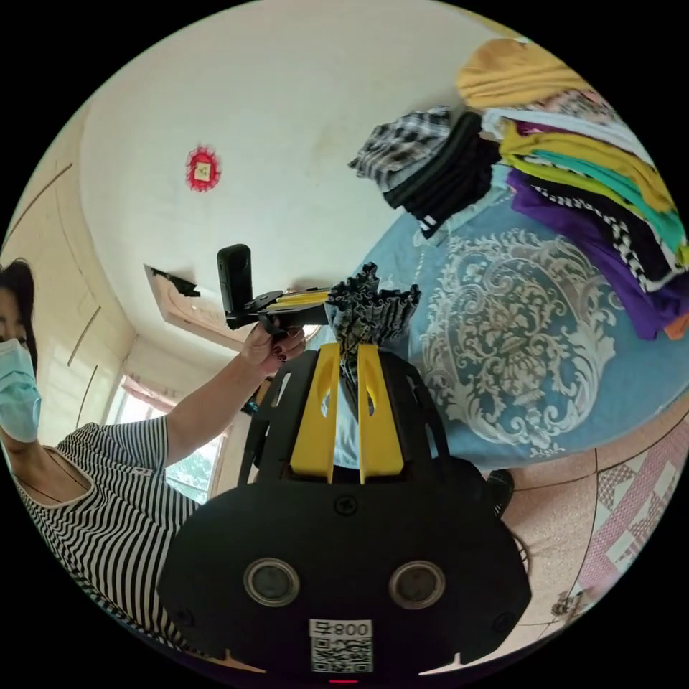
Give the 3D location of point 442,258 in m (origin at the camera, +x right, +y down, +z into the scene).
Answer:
(0.348, -0.339, 0.654)

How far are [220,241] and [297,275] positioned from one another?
0.803 m

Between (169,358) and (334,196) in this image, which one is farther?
(169,358)

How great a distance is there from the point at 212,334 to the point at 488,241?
12.549 feet

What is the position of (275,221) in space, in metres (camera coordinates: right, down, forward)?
(-0.559, -0.980, 1.290)

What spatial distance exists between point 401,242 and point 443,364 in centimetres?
82.0

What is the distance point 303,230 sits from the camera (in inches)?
53.11

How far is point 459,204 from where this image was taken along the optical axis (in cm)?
54.2

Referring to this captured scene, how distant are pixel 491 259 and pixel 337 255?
1272mm

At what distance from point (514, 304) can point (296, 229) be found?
1496mm

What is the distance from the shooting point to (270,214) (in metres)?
1.241

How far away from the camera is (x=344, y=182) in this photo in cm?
101.9

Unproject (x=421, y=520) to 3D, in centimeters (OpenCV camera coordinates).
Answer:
(2.0, 4.6, 4.1)

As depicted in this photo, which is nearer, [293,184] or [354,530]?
[354,530]

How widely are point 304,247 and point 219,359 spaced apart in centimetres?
323.1

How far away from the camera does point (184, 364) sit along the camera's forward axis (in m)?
3.626

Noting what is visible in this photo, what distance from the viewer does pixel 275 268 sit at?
5.515 ft

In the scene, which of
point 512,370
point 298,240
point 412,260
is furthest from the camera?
point 298,240

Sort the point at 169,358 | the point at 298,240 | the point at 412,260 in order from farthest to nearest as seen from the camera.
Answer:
the point at 169,358 > the point at 298,240 > the point at 412,260

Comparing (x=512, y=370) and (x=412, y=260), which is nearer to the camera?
(x=512, y=370)

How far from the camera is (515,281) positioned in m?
0.365

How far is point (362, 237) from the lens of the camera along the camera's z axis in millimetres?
1341

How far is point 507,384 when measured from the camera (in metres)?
0.325
